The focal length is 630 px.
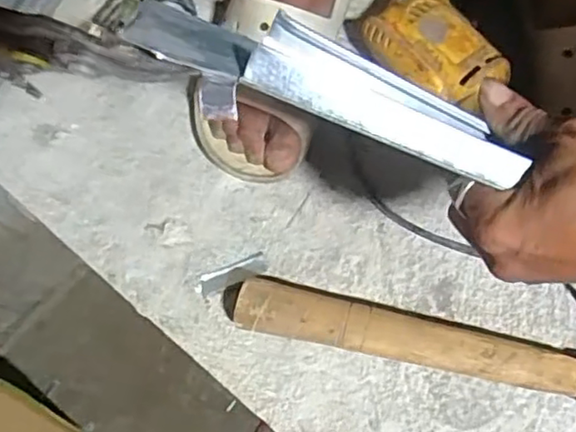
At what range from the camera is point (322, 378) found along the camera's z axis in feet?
1.609

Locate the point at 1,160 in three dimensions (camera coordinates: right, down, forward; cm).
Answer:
(-25.2, -4.9, 59.2)

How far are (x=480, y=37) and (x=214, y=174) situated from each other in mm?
256

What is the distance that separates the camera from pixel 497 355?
1.469 feet

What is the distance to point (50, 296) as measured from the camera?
1656mm

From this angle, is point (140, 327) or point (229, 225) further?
point (140, 327)

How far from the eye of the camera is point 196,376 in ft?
5.239

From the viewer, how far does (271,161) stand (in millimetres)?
528

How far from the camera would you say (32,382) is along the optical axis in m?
1.641

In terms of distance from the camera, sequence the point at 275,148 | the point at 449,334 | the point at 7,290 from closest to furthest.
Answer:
the point at 449,334 → the point at 275,148 → the point at 7,290

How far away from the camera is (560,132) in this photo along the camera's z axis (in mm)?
273

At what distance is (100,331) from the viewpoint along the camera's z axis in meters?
1.675

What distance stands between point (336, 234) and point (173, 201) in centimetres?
14.5

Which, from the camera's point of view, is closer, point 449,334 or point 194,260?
point 449,334

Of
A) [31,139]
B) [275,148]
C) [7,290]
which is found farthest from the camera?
[7,290]

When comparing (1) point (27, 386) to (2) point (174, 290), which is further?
(1) point (27, 386)

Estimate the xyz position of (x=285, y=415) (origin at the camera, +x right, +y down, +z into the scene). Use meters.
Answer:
(-0.001, 0.154, 0.484)

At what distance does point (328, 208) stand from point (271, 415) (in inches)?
6.92

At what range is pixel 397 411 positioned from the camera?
0.474 metres

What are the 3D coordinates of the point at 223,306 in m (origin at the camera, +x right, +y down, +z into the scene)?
(-0.052, 0.074, 0.520)

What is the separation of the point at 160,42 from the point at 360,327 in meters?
0.277

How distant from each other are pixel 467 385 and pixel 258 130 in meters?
0.269

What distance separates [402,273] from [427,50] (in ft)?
0.609
